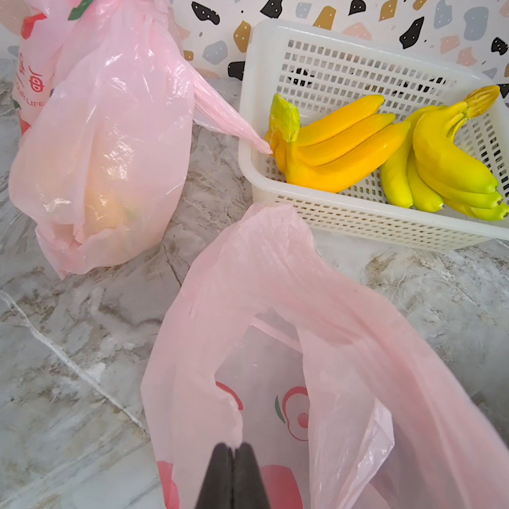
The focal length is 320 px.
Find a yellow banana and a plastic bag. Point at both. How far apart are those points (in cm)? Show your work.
Yellow banana: pixel (426, 200), depth ≈ 42.1 cm
Plastic bag: pixel (99, 166), depth ≈ 26.1 cm
Gap in the image plane ≈ 36.3 cm
Depth gap = 42.1 - 26.1 = 16.0 cm
Total distance = √(gap in the image plane² + depth gap²) = √(36.3² + 16.0²) = 39.7 cm
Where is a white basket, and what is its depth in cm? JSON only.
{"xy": [312, 65], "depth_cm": 46.0}
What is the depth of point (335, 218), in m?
0.382
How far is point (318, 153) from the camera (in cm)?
42.7
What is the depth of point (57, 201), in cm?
26.2
